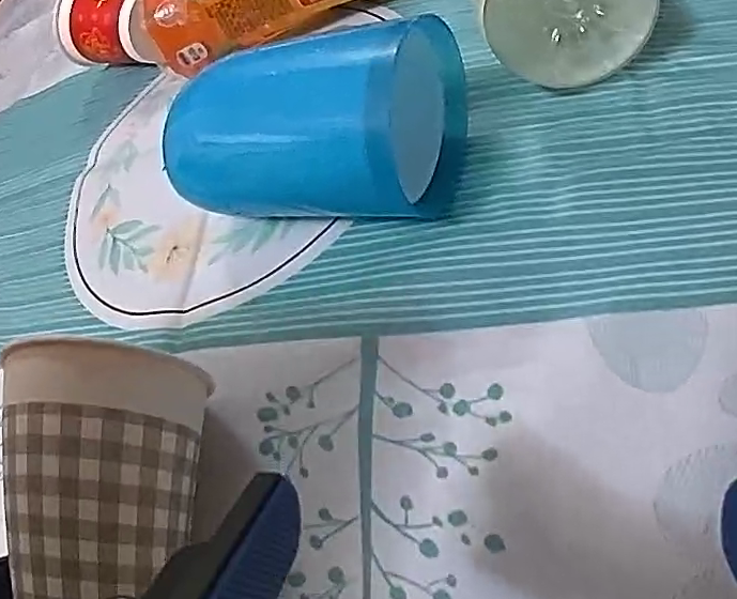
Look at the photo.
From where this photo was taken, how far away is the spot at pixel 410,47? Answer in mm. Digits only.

193

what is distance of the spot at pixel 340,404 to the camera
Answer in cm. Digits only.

20.7

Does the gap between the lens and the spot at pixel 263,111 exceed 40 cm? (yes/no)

no

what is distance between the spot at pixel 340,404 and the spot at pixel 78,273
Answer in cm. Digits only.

17.1

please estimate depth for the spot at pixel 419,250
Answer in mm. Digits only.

222

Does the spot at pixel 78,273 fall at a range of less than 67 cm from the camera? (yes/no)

yes

